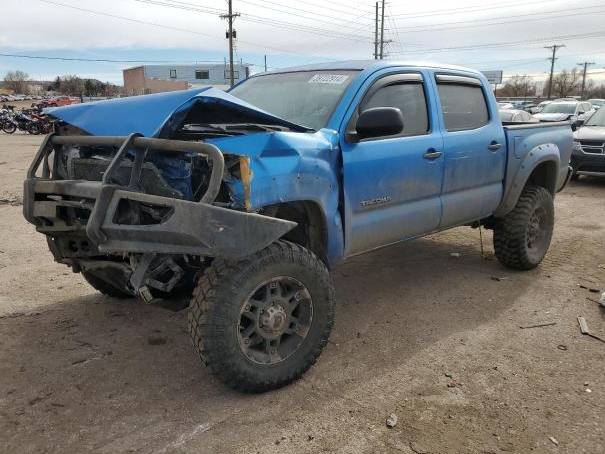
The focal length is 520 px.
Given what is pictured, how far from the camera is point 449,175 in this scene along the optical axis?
13.9 feet

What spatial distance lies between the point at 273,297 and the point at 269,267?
0.72ft

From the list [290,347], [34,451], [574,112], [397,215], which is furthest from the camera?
[574,112]

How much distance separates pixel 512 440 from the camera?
8.69 feet

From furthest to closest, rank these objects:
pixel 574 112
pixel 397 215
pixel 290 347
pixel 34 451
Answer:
1. pixel 574 112
2. pixel 397 215
3. pixel 290 347
4. pixel 34 451

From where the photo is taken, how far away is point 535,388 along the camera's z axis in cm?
312

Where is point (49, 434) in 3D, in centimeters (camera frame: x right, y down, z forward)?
(-128, 105, 263)

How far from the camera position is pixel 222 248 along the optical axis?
2.62 metres

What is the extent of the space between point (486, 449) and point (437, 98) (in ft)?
8.94

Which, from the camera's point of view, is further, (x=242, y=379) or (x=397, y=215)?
(x=397, y=215)

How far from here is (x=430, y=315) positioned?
4.21m

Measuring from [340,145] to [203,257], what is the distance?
1.14 metres

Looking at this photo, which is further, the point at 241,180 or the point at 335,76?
the point at 335,76

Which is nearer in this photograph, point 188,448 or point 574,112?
point 188,448

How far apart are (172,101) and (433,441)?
2285mm

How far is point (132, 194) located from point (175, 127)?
56 cm

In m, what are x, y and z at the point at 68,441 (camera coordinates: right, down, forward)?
(-1.16, 1.07, 2.58)

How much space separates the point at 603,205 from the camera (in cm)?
886

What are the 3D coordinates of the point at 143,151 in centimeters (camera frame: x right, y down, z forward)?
(-85, -40, 276)

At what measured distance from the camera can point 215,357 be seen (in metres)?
2.76

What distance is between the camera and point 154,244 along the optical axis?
2.60m

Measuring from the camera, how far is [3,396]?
2.95 m

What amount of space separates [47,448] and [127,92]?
265 feet
